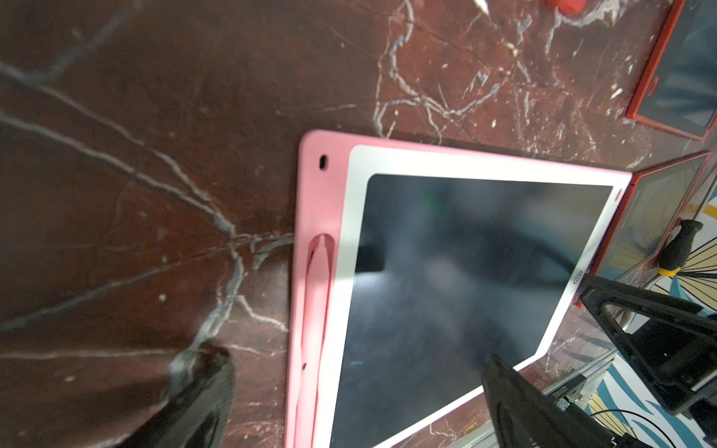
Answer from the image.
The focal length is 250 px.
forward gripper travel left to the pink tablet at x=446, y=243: 0.045 m.
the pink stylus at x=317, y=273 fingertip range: 0.036 m.
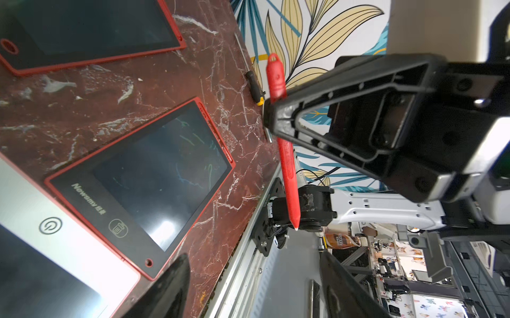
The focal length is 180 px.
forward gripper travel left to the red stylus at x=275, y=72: 0.032 m.
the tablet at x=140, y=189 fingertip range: 0.180 m.
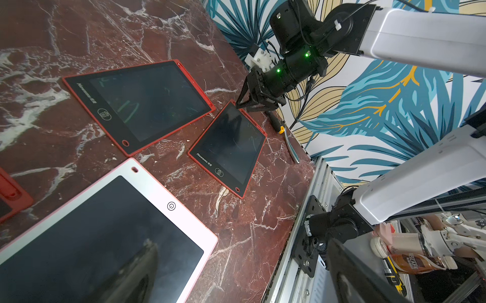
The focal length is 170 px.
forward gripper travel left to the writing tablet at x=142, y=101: 0.255 m.
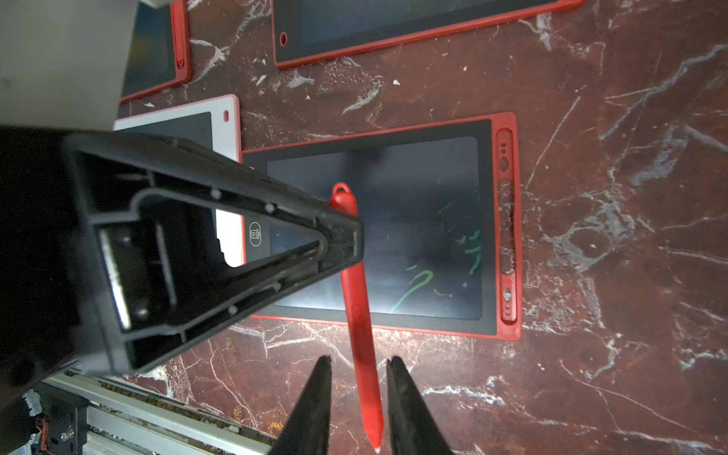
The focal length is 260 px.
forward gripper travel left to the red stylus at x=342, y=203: 0.021 m.
